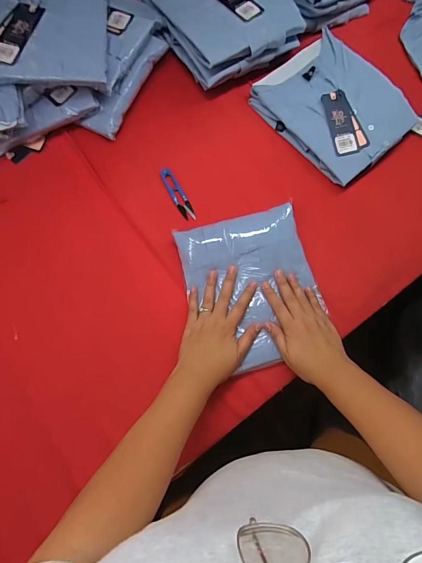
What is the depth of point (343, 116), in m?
0.628
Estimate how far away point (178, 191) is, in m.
0.614
